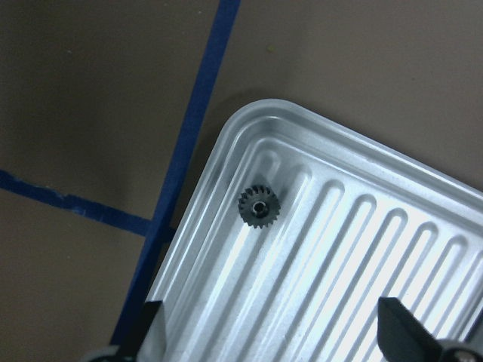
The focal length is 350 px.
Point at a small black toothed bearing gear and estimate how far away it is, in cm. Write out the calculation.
Position in the image: (259, 205)
Edges: (249, 188), (268, 225)
Apparent size = sqrt((268 - 249)^2 + (225 - 188)^2) = 42 px
Actual size ≈ 2.2 cm
Distance = focal length * actual size / apparent size = 350 * 2.2 / 42 = 18.3 cm
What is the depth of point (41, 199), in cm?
19.1
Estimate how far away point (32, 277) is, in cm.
19.5
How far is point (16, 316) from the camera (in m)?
0.198
